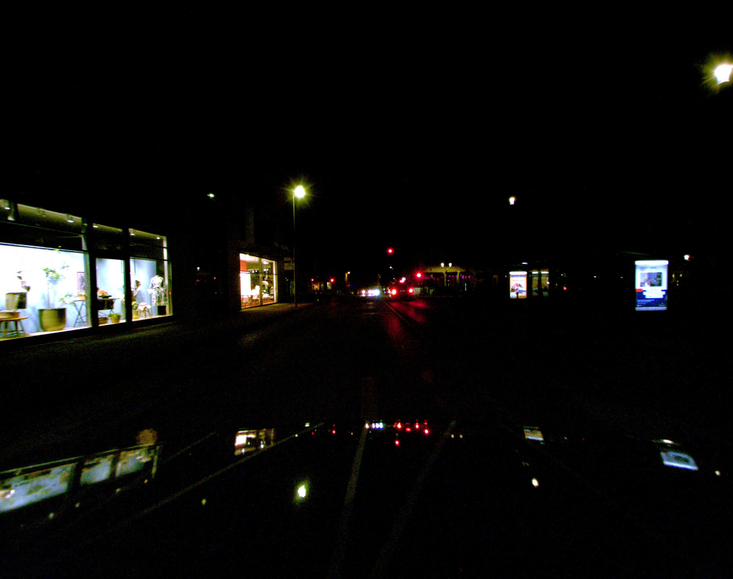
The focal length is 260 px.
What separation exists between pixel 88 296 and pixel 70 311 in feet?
3.19

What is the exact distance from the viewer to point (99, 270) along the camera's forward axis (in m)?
8.63

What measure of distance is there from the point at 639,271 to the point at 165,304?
18.4 meters

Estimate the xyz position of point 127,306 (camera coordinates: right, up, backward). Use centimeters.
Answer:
(-811, -48, -870)

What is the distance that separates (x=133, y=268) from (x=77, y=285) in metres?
1.94

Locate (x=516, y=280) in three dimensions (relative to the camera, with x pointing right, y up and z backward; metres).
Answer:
(10.38, 0.80, -17.98)

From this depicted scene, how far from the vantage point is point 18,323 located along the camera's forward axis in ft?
20.6

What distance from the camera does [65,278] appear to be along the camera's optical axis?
7690 mm

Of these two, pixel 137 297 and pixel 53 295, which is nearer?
pixel 53 295

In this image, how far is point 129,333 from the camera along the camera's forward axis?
8743 millimetres

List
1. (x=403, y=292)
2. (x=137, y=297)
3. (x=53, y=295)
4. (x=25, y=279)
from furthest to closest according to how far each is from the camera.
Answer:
(x=403, y=292), (x=137, y=297), (x=53, y=295), (x=25, y=279)

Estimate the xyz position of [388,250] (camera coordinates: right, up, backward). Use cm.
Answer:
(277, 559, -3419)

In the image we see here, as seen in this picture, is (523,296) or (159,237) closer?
(159,237)

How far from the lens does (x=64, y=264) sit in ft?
25.1

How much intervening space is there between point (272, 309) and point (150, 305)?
723 cm

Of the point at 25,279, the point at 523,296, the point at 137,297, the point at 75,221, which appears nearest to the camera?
the point at 25,279

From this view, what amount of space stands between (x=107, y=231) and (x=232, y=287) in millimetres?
6209

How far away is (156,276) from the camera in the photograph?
1135cm

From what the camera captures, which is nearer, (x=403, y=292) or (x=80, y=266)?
(x=80, y=266)

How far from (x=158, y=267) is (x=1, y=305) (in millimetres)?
5326

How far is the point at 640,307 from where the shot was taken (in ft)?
31.6

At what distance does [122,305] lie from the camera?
859cm

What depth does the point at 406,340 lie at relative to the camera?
7.63 meters
